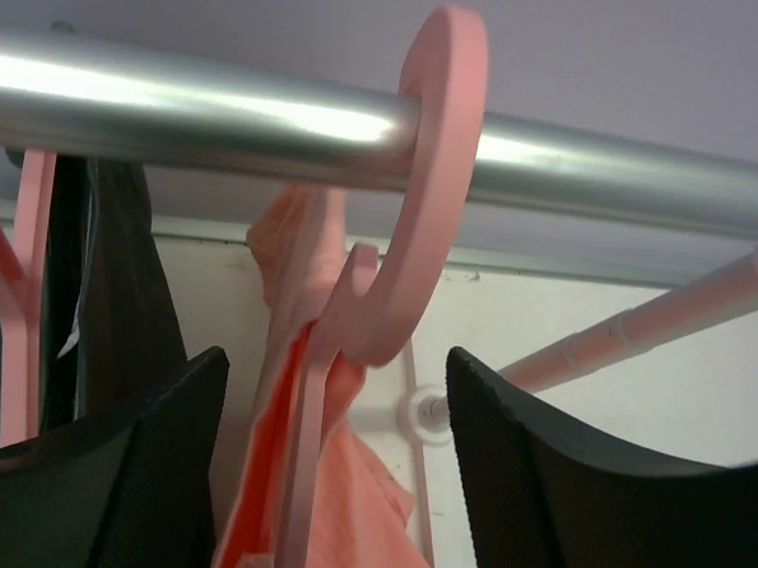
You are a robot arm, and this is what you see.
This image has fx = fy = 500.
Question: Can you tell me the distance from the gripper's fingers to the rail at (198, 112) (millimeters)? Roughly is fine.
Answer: 88 millimeters

